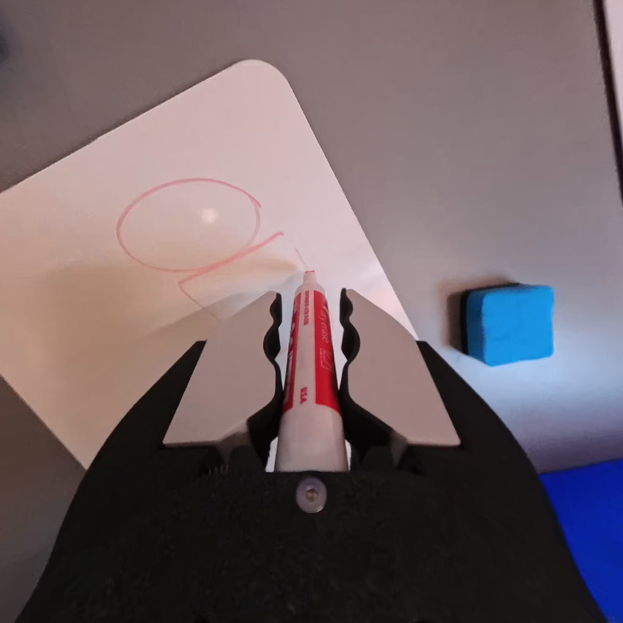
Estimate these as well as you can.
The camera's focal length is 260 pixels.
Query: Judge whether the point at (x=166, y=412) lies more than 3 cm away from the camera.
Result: Yes.
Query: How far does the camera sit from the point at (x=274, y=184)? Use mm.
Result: Approx. 158 mm.
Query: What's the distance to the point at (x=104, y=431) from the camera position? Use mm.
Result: Approx. 166 mm.
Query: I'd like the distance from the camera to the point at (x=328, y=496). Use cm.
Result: Approx. 4.9 cm.
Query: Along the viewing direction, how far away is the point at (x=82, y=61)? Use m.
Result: Approx. 0.138 m.
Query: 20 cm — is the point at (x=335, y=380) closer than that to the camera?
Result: Yes.
